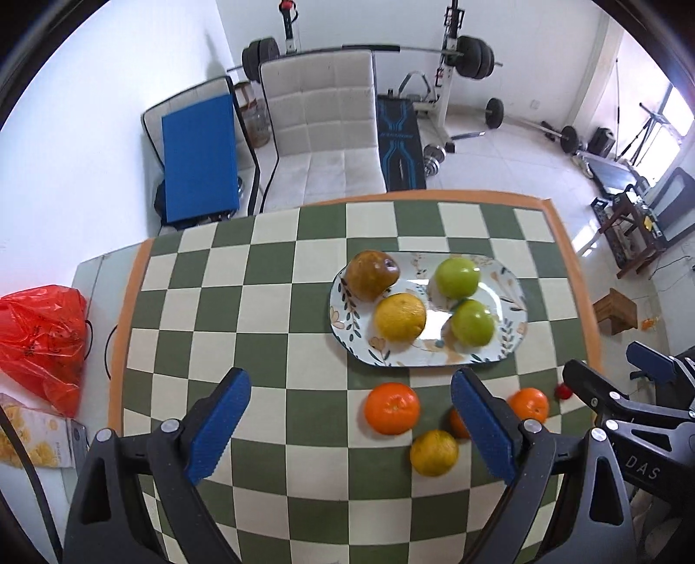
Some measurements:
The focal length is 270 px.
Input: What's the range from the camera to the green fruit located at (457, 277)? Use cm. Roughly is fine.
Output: 32
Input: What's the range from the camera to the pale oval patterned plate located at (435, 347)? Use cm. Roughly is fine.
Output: 33
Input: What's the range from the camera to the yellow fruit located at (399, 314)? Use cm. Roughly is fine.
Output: 29
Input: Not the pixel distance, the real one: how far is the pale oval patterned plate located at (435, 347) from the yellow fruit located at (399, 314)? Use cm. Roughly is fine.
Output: 8
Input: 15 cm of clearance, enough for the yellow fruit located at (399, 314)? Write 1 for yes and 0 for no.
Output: 1
